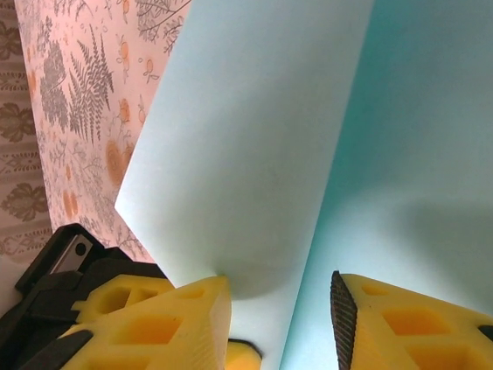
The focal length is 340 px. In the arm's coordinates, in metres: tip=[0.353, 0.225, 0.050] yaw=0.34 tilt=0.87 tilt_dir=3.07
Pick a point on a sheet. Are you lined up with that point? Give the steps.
Sheet: at (259, 126)
Going straight down, the gripper lands at: (361, 251)
Gap right in the picture ≈ -0.006 m
Gap up in the picture ≈ 0.044 m
Picture right, in the arm's axes = (cos(yaw), sin(yaw)) = (cos(0.34), sin(0.34)) = (0.943, 0.333)
Picture up, in the arm's axes = (-sin(yaw), cos(yaw)) = (-0.333, 0.943)
Move = gap right × picture right + gap up × picture up = -0.006 × (0.943, 0.333) + 0.044 × (-0.333, 0.943) = (-0.020, 0.039) m
New position = tip + move = (0.353, 0.225) + (-0.020, 0.039) = (0.333, 0.264) m
Length of the move = √((-0.020)² + 0.039²) = 0.044 m
Lined up (within 0.02 m)? 0.044 ≥ 0.02, so no
